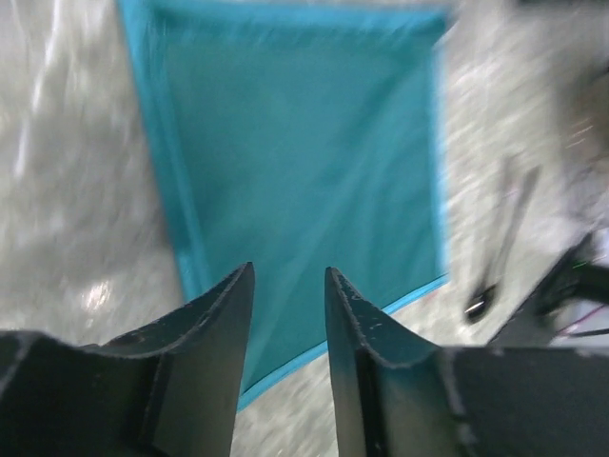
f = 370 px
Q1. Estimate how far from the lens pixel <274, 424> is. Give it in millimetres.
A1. 273

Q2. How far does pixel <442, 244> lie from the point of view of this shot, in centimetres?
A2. 35.5

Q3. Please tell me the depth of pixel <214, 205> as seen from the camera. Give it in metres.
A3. 0.216

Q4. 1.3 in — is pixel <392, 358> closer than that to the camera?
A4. No

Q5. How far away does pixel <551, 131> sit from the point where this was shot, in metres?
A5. 0.469

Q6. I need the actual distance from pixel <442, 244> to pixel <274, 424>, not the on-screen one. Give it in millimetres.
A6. 218

